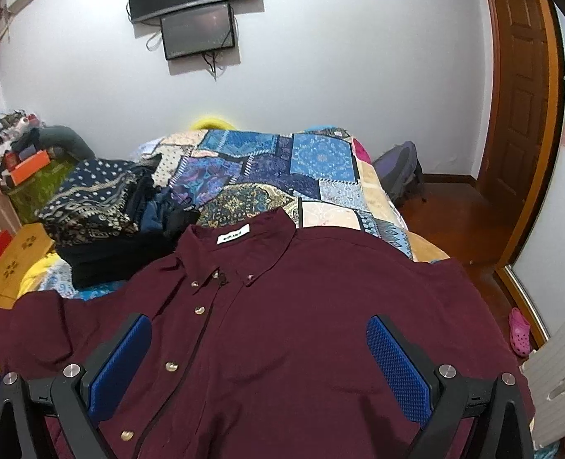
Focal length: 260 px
- Let me know the depth of pixel 57,244. Measure in inches.
= 13.2
- pixel 326,87 further than 80 inches from cam
Reply YES or NO.
= NO
- I need the actual distance from pixel 279,325 to pixel 228,210, not the on-screen one. Measure in inches.
= 10.9
- Give me the range from the camera to pixel 323,45. Measure in inches.
= 48.1
- whats closer to the camera pixel 228,210 or pixel 279,325
= pixel 279,325
- What distance separates pixel 372,448 from the camera (inches)?
= 4.6
